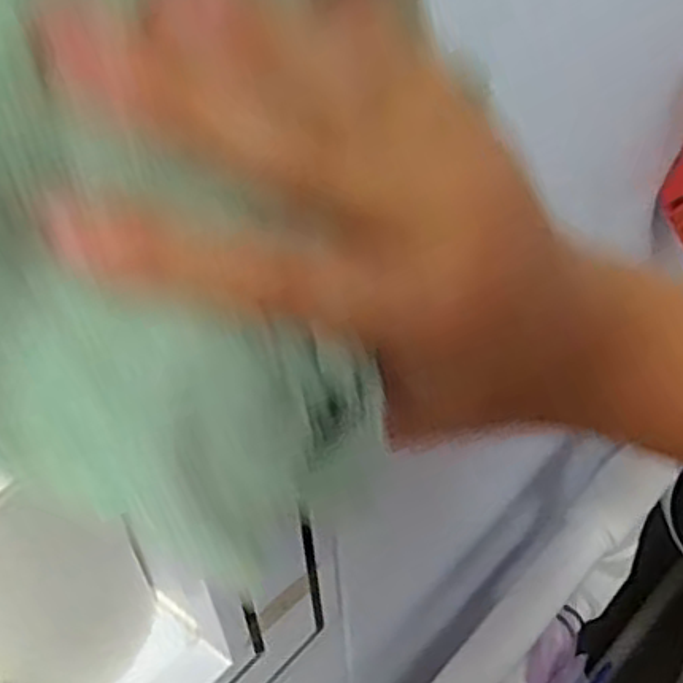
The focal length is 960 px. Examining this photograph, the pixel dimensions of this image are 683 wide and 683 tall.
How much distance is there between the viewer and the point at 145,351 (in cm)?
19.4

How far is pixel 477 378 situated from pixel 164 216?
0.085 metres

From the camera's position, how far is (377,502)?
0.672m

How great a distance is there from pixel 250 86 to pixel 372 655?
52.5 cm

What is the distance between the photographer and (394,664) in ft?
2.115

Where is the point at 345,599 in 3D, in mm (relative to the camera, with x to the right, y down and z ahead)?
(2, 178, 649)

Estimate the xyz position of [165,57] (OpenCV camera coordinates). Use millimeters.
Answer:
(-29, -47, 183)

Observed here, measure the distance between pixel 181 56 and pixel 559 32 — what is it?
52.2cm

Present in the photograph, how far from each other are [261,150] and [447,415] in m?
0.082

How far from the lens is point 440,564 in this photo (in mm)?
665

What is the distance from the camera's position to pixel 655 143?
2.132ft

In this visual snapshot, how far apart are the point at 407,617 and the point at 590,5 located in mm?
418

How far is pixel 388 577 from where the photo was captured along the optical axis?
0.661 metres

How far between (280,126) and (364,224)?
0.025 m

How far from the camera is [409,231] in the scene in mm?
206

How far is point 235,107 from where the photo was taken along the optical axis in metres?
0.189

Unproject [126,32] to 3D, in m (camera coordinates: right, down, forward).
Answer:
(-0.035, -0.050, 0.179)

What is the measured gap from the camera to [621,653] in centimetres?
120.9
